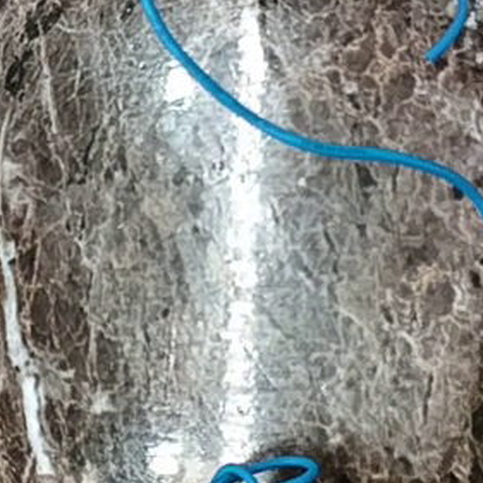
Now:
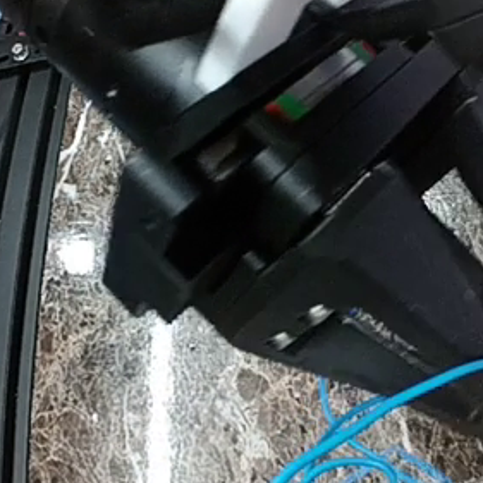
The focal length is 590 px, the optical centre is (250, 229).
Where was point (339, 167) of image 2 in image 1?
moved
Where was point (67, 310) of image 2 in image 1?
out of view
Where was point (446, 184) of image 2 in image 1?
out of view
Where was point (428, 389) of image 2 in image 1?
moved
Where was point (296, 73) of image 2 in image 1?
out of view
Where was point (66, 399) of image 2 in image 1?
out of view
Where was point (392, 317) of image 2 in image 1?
moved
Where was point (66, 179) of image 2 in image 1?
out of view
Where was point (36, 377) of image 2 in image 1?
out of view
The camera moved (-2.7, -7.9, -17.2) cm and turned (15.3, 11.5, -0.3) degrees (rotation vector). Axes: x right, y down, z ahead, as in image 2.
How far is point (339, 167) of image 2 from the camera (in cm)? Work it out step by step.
Match in image 1: it moved, so can't triangulate
Depth ≈ 10.2 cm
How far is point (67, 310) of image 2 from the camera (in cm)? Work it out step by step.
Match in image 1: out of view, so can't triangulate
Depth ≈ 33.1 cm
